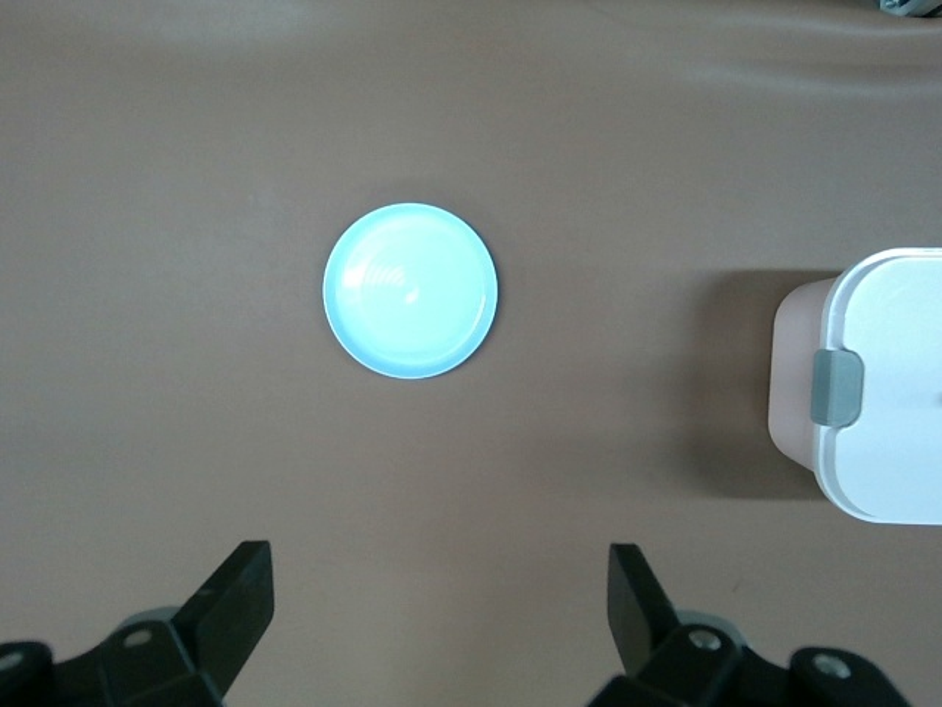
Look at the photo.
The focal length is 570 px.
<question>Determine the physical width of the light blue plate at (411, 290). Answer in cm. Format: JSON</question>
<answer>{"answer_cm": 18.7}</answer>
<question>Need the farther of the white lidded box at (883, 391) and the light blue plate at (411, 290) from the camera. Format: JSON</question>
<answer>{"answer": "light blue plate"}</answer>
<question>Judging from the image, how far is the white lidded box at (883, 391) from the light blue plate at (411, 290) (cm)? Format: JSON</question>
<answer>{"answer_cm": 45.0}</answer>
